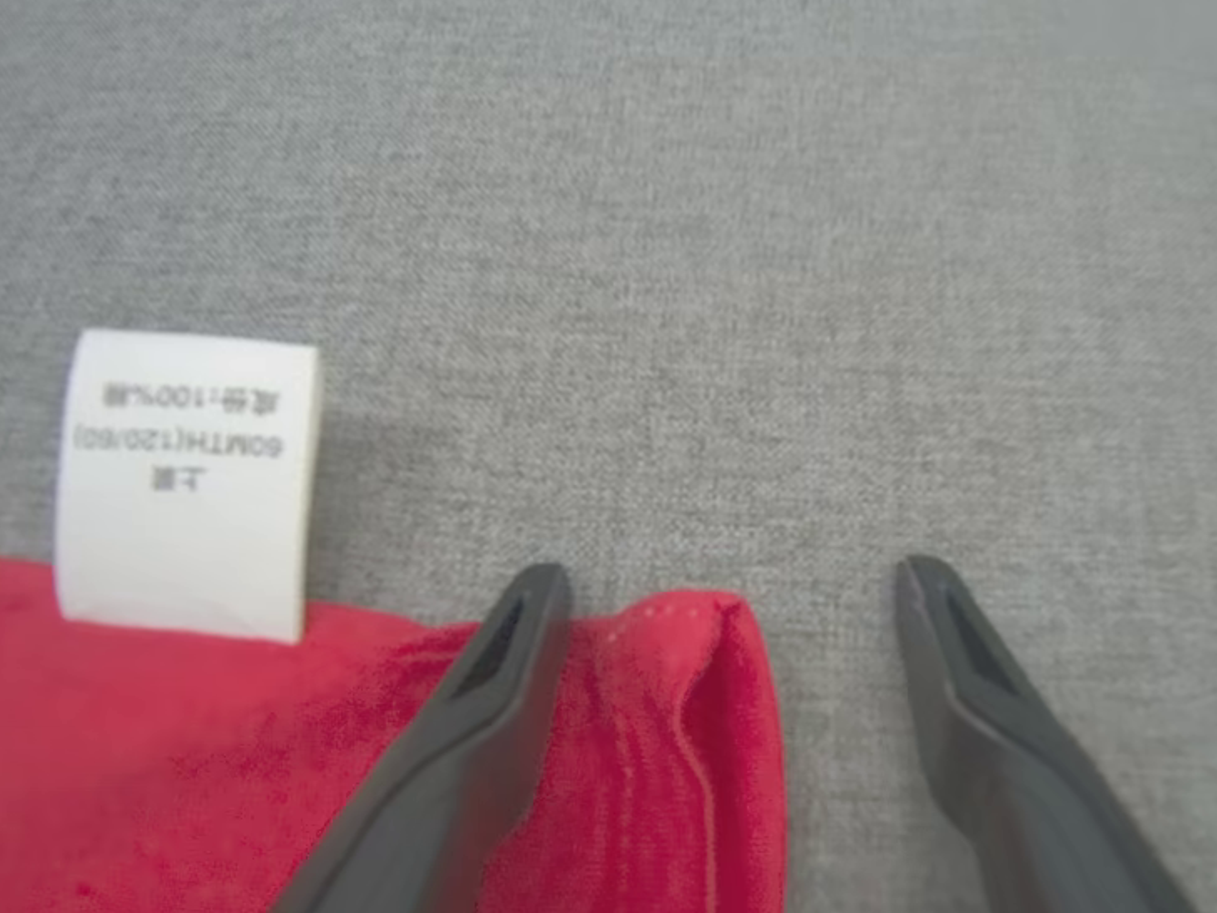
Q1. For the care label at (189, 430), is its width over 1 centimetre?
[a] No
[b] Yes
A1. b

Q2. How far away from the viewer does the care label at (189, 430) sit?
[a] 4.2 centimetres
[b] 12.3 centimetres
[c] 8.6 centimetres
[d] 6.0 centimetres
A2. c

